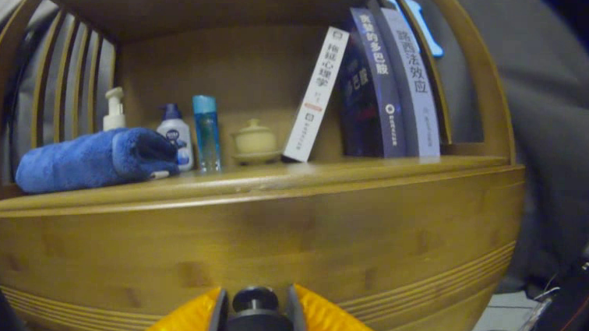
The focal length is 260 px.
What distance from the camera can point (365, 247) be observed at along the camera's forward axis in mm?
149

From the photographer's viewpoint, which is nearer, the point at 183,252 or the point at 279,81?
the point at 183,252

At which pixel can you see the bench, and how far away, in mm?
(253, 180), 156 mm

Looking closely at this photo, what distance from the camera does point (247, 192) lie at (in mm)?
150

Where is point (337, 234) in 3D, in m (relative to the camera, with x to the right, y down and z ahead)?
(0.027, 0.047, 0.146)

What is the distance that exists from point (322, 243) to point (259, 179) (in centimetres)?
5.9

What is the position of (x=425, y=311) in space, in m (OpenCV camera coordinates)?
(0.113, 0.128, 0.153)

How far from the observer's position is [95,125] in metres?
0.351

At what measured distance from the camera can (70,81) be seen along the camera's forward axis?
0.886ft

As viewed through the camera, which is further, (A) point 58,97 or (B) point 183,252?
(A) point 58,97

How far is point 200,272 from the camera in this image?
0.430 feet

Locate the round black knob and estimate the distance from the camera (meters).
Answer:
(256, 324), 0.098 meters

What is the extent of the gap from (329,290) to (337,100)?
443 mm

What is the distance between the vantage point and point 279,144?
0.503 meters

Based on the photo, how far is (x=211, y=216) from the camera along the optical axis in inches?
5.32

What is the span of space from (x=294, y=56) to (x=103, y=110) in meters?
0.412

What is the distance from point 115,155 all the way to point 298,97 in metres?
0.401

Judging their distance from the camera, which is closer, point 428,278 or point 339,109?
point 428,278

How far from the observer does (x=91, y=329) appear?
107 mm
